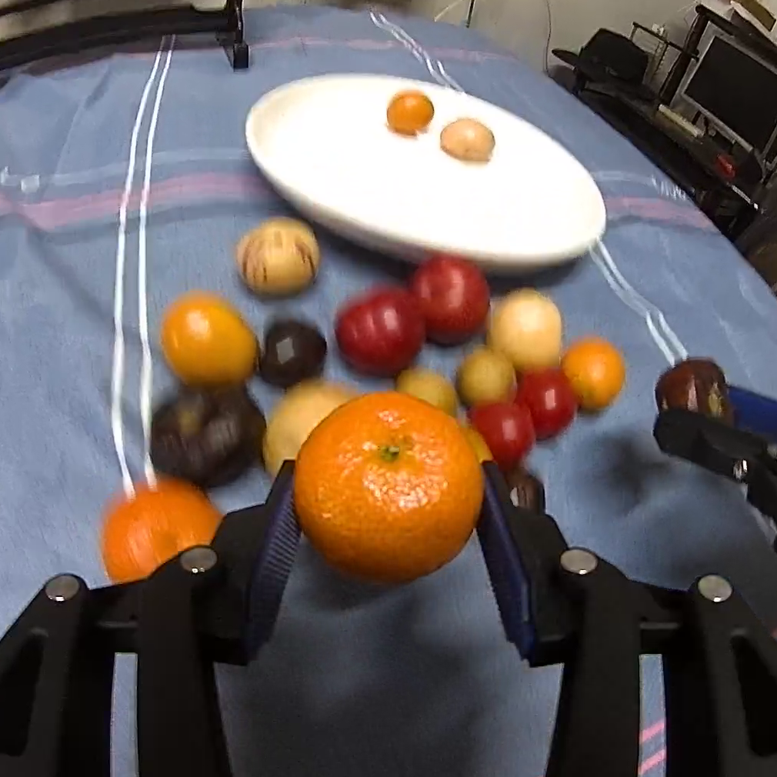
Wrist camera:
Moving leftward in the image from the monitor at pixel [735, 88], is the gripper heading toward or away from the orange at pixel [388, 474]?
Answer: toward
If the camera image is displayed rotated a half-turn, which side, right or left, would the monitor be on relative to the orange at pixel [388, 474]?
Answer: left
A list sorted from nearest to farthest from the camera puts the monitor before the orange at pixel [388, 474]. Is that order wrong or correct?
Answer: wrong
